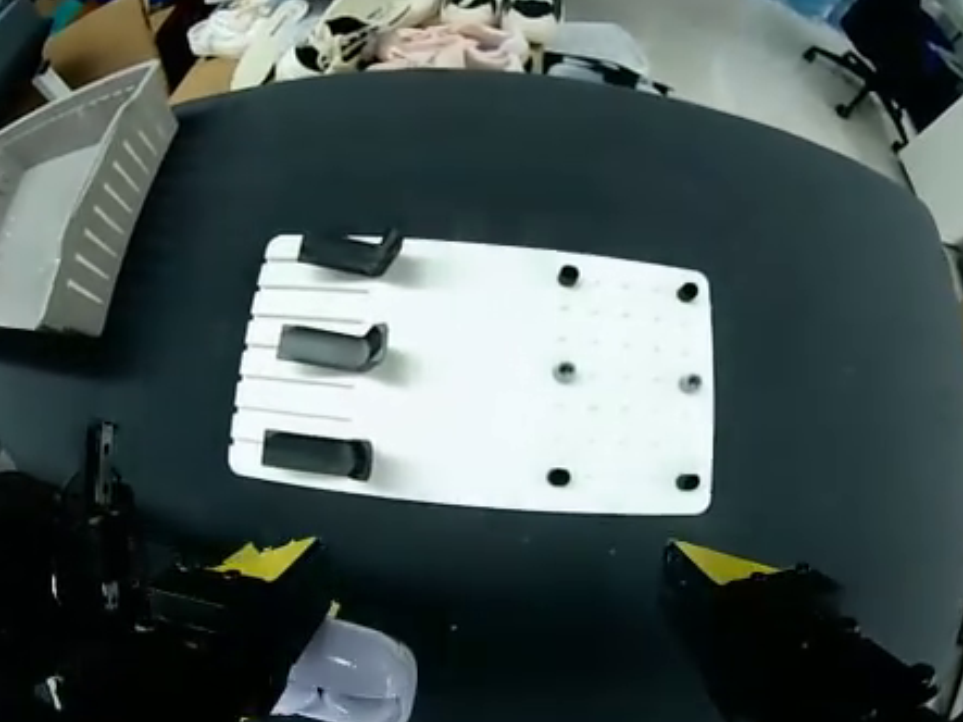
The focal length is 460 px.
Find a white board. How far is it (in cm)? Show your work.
Pixel: (466, 414)
Opposite edges: (467, 506), (490, 246)
Size in the image = sqrt((490 - 467)^2 + (506 - 246)^2) = 261 px
Actual size ≈ 15.8 cm
Depth = focal length * actual size / size in the image = 460 * 15.8 / 261 = 27.8 cm
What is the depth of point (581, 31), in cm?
126.8
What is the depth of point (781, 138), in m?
0.33
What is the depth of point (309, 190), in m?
0.29
